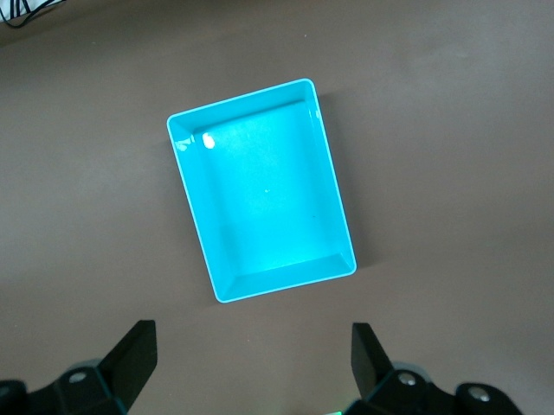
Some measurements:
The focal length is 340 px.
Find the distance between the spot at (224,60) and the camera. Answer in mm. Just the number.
607
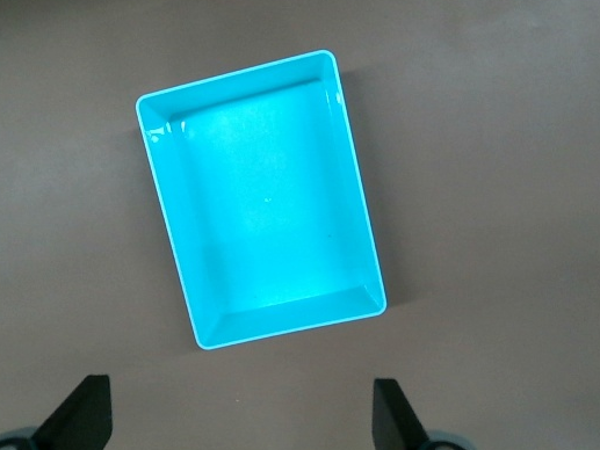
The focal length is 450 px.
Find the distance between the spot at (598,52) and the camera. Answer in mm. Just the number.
605
